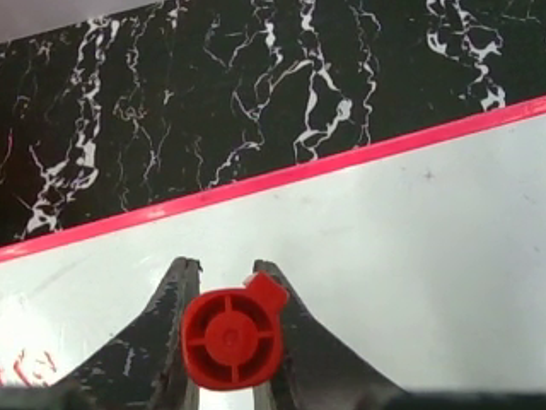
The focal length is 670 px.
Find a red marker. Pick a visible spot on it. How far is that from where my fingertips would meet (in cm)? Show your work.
Where the fingertips would meet: at (230, 282), depth ≈ 14.9 cm
Red marker: at (232, 340), depth ≈ 9.4 cm
Forward = object depth - fingertip depth = 9.4 - 14.9 = -5.5 cm
Right of the fingertips ≈ 0.1 cm
Down from the fingertips ≈ 0.1 cm
Distance = √(forward² + right² + down²) = √((-5.5)² + 0.1² + 0.1²) = 5.5 cm
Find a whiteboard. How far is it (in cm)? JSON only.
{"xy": [473, 238], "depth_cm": 23.3}
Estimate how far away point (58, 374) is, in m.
0.271
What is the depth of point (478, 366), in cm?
23.6
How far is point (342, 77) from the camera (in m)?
0.522
